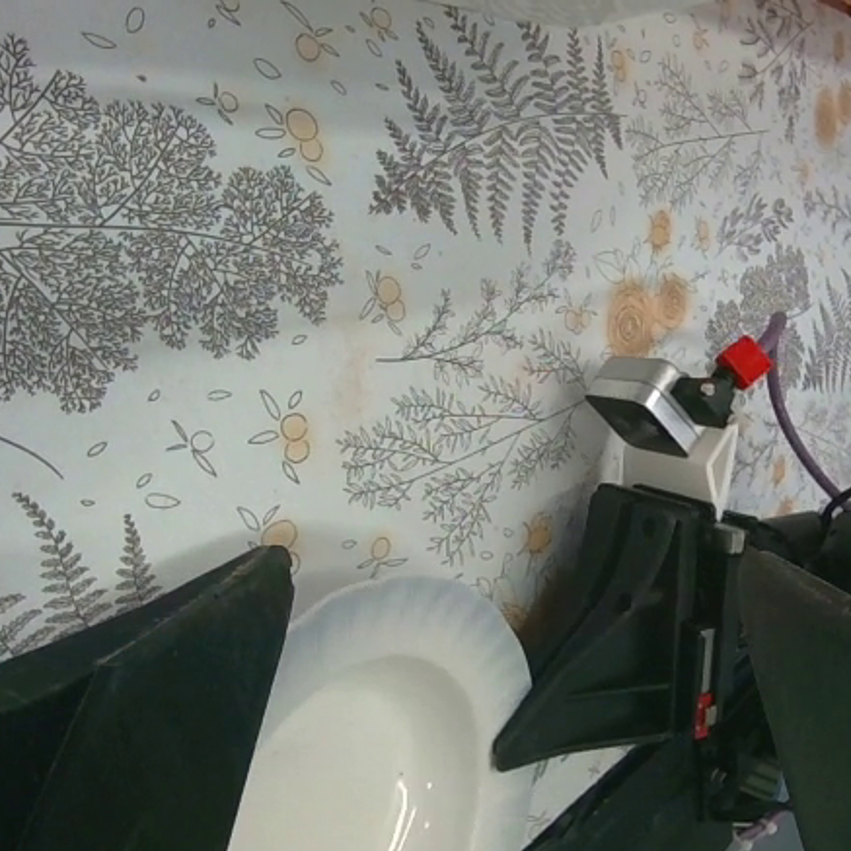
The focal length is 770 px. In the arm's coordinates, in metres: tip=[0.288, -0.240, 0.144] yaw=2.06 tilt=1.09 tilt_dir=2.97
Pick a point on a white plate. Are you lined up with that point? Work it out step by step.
White plate: at (382, 826)
Where the gripper would land if lowered straight down: (199, 504)
Offset right in the picture ≈ 0.065 m
Offset up in the picture ≈ -0.131 m
Picture right, in the arm's axes = (cos(yaw), sin(yaw)) = (cos(2.06), sin(2.06)) = (-0.470, 0.883)
Picture up, in the arm's axes = (-sin(yaw), cos(yaw)) = (-0.883, -0.470)
Move = offset right × picture right + offset up × picture up = 0.065 × (-0.470, 0.883) + (-0.131) × (-0.883, -0.470) = (0.085, 0.119) m
New position = tip + move = (0.288, -0.240) + (0.085, 0.119) = (0.373, -0.121) m
Distance to move = √(0.085² + 0.119²) = 0.146 m
Lined up (within 0.02 m)? 0.146 ≥ 0.02, so no
